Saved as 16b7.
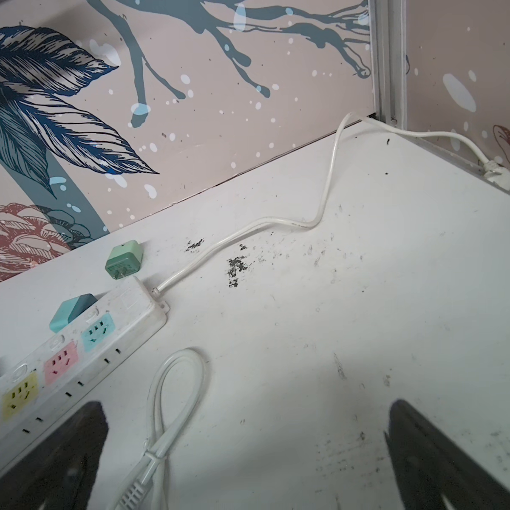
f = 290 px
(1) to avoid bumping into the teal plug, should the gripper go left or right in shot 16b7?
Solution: Right.
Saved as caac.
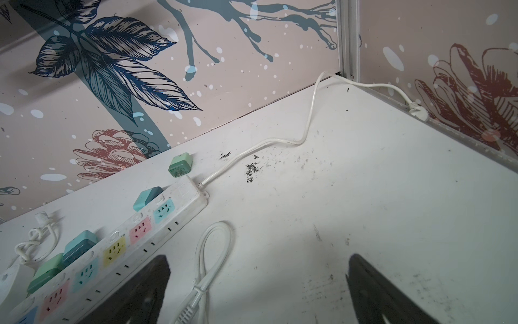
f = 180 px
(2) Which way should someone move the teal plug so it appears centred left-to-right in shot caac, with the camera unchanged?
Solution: Right.
